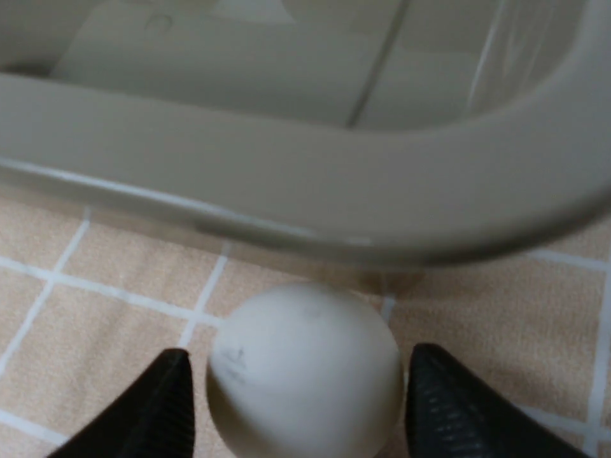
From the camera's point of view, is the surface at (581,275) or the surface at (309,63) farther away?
the surface at (309,63)
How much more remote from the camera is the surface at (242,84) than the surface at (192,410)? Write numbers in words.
seven centimetres
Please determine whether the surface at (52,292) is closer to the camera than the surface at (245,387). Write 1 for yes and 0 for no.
0
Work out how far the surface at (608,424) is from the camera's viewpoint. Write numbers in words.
twelve centimetres
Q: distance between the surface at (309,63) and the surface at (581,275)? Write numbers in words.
ten centimetres
